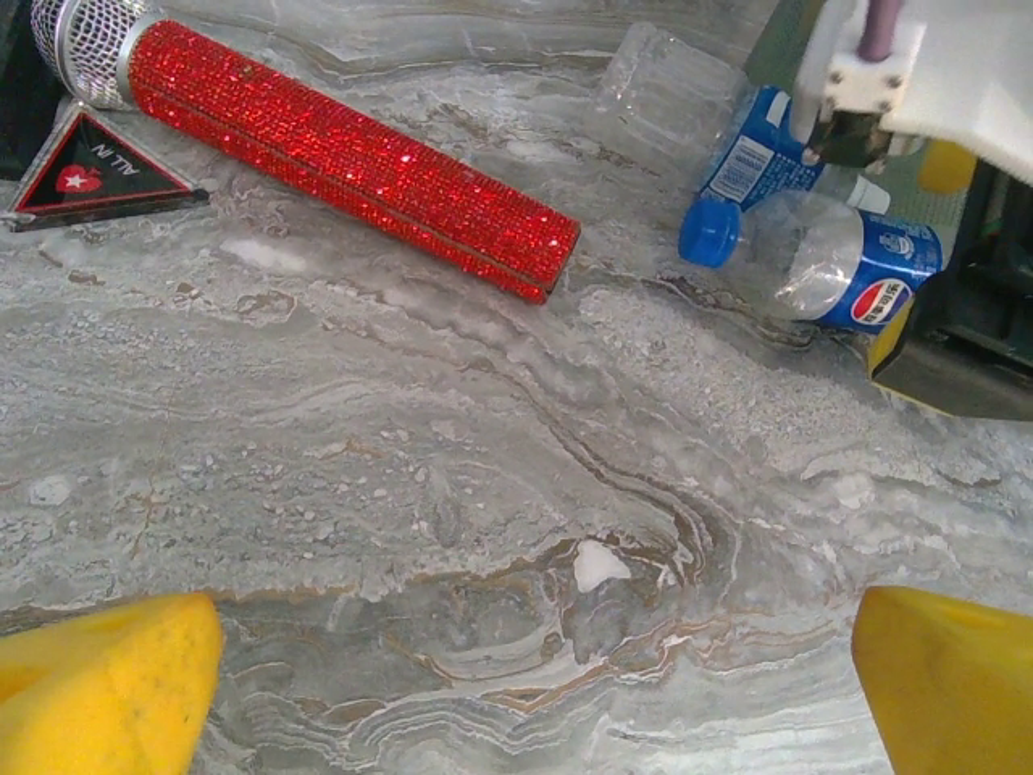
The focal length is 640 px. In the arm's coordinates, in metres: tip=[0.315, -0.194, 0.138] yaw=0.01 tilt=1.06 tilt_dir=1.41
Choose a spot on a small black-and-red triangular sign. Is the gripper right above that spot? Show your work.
Small black-and-red triangular sign: pixel (96, 170)
Where the gripper would land: (417, 716)
Gap right in the image ≈ -0.146 m
Gap up in the image ≈ 0.183 m
Image right, in the arm's axes = (cos(yaw), sin(yaw)) = (cos(0.01), sin(0.01)) = (1.000, 0.010)
Image up, in the arm's axes = (-sin(yaw), cos(yaw)) = (-0.010, 1.000)
Move = gap right × image right + gap up × image up = -0.146 × (1.000, 0.010) + 0.183 × (-0.010, 1.000) = (-0.148, 0.182) m
Goal = tip + move = (0.315, -0.194) + (-0.148, 0.182) = (0.167, -0.012) m
Distance to move = √((-0.148)² + 0.182²) = 0.235 m
Lined up (within 0.02 m)? 0.235 ≥ 0.02, so no
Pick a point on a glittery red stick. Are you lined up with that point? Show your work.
Glittery red stick: pixel (349, 152)
Where the gripper would land: (417, 716)
Gap right in the image ≈ -0.052 m
Gap up in the image ≈ 0.193 m
Image right, in the arm's axes = (cos(yaw), sin(yaw)) = (cos(0.01), sin(0.01)) = (1.000, 0.010)
Image up, in the arm's axes = (-sin(yaw), cos(yaw)) = (-0.010, 1.000)
Move = gap right × image right + gap up × image up = -0.052 × (1.000, 0.010) + 0.193 × (-0.010, 1.000) = (-0.054, 0.192) m
Goal = tip + move = (0.315, -0.194) + (-0.054, 0.192) = (0.261, -0.002) m
Distance to move = √((-0.054)² + 0.192²) = 0.199 m
Lined up (within 0.02 m)? 0.199 ≥ 0.02, so no
